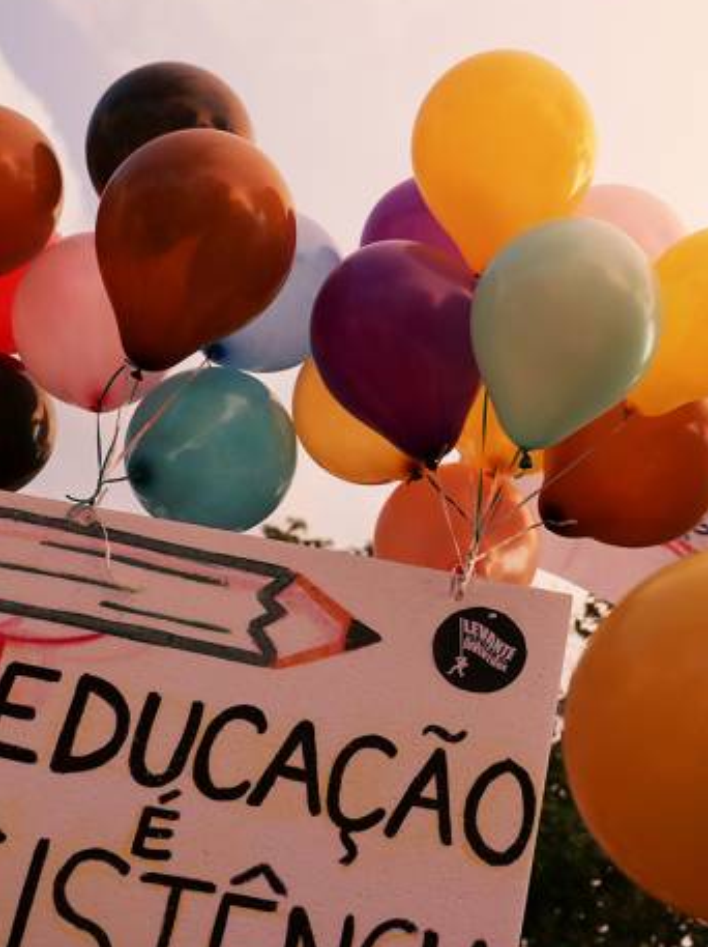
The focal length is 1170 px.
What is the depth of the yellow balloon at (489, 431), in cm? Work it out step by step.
Opposite edges: (475, 396), (532, 472)
Real size: about 24.4 cm
Size in the image = sqrt((532 - 475)^2 + (472 - 396)^2) = 95 px
Distance = focal length * real size / size in the image = 1170 * 24.4 / 95 = 300.5 cm
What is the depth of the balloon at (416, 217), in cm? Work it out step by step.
Opposite edges: (360, 242), (454, 242)
Real size: about 26.5 cm
Size in the image = 454 - 360 = 94 px
Distance = focal length * real size / size in the image = 1170 * 26.5 / 94 = 329.8 cm
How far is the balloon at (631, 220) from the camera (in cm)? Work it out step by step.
Opposite edges: (591, 186), (676, 242)
Real size: about 29.0 cm
Size in the image = sqrt((676 - 591)^2 + (242 - 186)^2) = 102 px
Distance = focal length * real size / size in the image = 1170 * 29.0 / 102 = 332.6 cm
